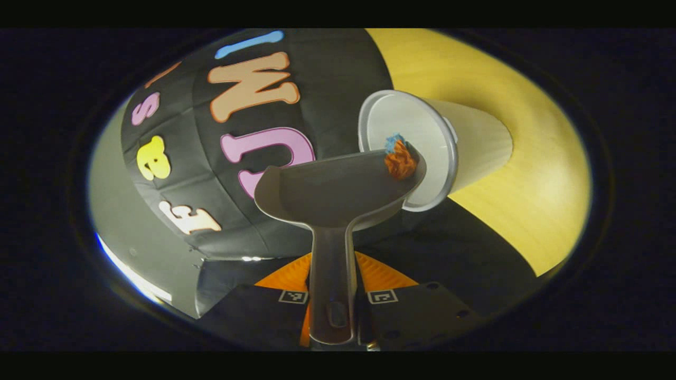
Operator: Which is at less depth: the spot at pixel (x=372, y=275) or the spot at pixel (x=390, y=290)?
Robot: The spot at pixel (x=390, y=290).
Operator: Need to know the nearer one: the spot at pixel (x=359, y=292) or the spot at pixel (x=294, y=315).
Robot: The spot at pixel (x=294, y=315).
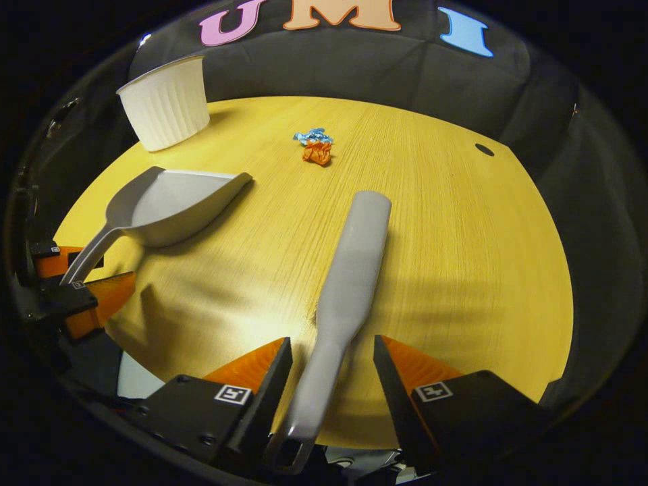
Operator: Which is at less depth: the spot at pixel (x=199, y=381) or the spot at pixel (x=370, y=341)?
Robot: The spot at pixel (x=199, y=381).
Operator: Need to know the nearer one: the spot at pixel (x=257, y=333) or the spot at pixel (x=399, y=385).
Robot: The spot at pixel (x=399, y=385).
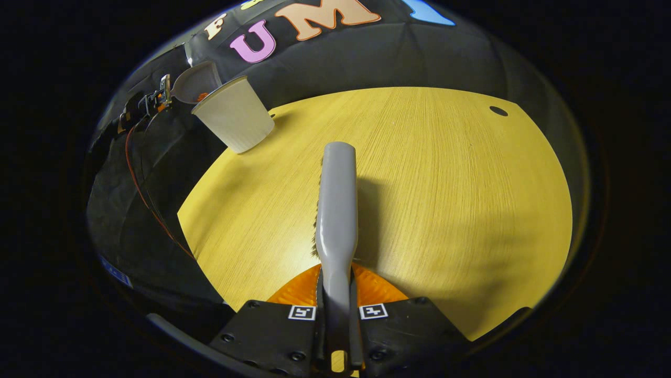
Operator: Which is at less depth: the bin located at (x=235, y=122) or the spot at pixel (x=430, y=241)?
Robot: The spot at pixel (x=430, y=241).
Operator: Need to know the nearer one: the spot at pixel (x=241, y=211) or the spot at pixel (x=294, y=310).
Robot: The spot at pixel (x=294, y=310).
